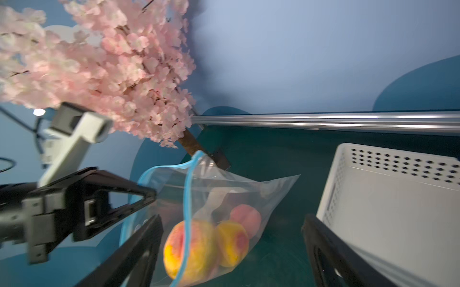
Prompt: fingertips—the blossom tree @ (122, 78) distance?
Response: 42.5 centimetres

